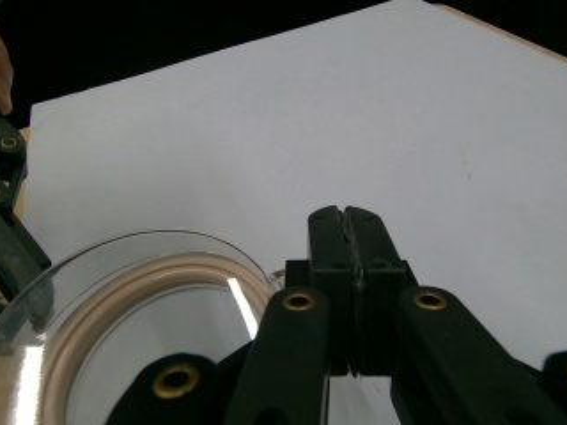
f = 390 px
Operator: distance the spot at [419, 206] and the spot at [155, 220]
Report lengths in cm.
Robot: 19.1 cm
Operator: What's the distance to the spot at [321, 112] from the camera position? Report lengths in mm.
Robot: 356 mm
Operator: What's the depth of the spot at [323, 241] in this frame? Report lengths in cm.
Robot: 9.0 cm
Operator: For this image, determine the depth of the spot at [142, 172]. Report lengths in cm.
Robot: 33.4 cm
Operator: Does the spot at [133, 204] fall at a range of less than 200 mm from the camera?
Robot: no
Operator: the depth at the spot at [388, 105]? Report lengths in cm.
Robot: 35.0 cm
